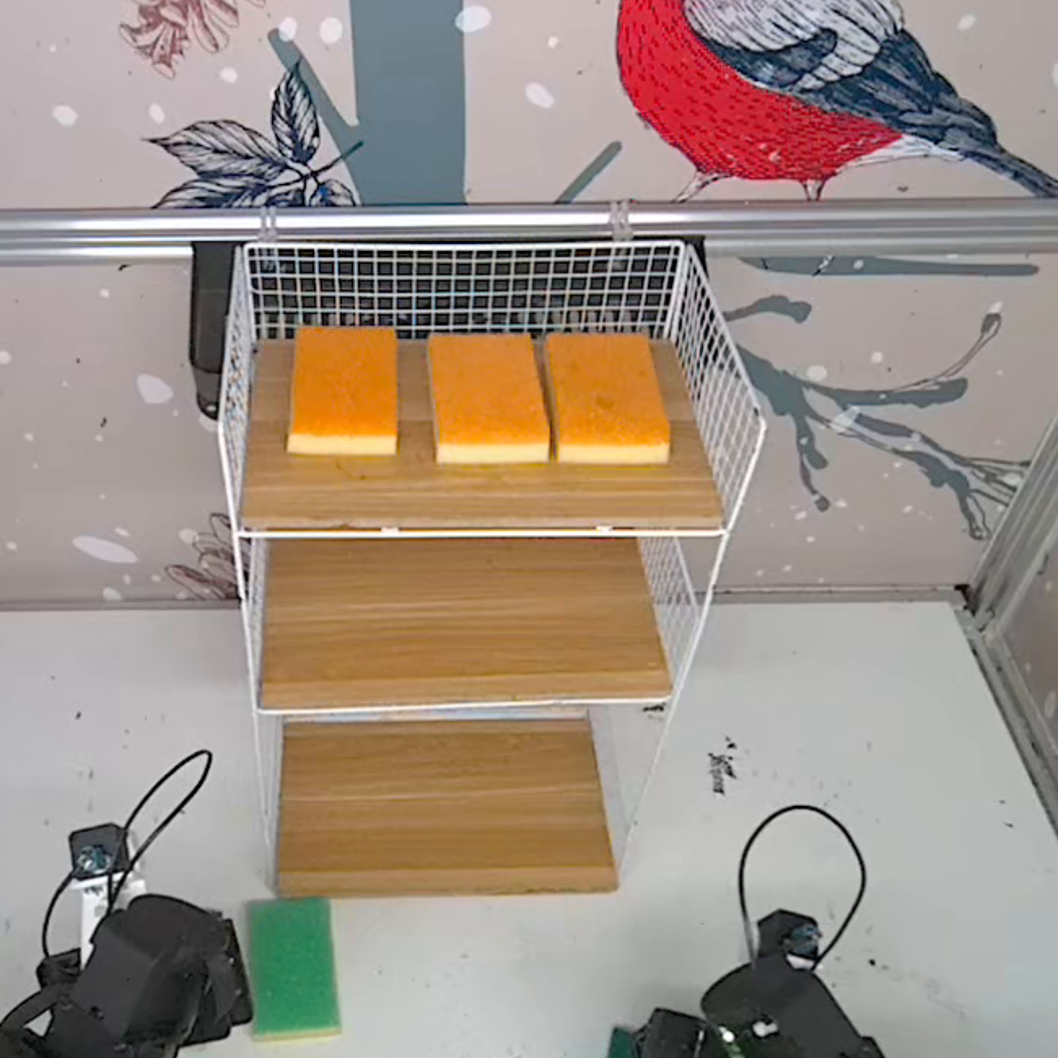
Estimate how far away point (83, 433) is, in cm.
112.5
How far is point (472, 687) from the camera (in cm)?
84.1
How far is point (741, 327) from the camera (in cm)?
103.6
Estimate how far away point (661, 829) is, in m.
1.064
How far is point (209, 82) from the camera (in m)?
0.889
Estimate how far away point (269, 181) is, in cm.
94.8
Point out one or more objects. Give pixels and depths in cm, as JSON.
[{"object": "orange sponge", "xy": [607, 404], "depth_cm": 74.7}, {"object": "bottom wooden shelf board", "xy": [367, 809], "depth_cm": 106.0}]
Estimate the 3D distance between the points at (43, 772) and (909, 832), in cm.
78.8
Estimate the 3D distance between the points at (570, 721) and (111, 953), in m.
0.622
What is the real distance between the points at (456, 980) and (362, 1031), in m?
0.089
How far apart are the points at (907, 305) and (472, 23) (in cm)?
45.3
